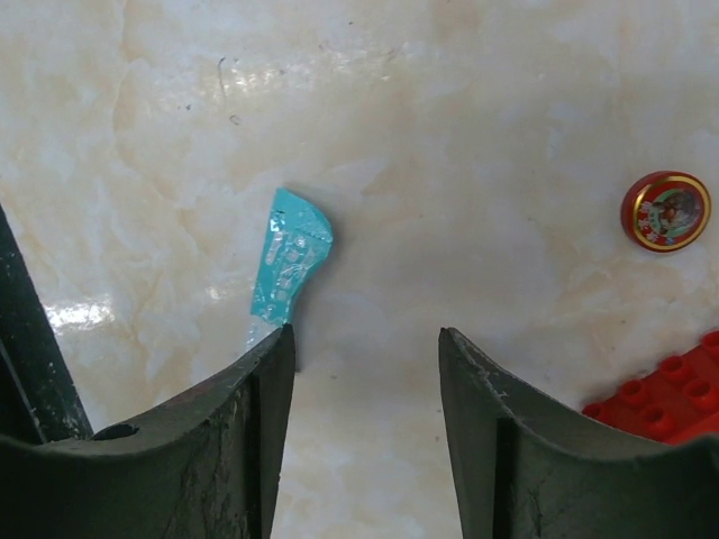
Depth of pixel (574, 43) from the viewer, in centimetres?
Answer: 14.5 cm
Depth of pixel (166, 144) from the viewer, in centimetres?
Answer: 16.7 cm
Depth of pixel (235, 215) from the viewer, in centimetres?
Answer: 17.2 cm
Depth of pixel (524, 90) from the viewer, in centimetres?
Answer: 15.0 cm
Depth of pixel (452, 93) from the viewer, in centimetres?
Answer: 15.3 cm
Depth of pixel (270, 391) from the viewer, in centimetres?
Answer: 11.0 cm
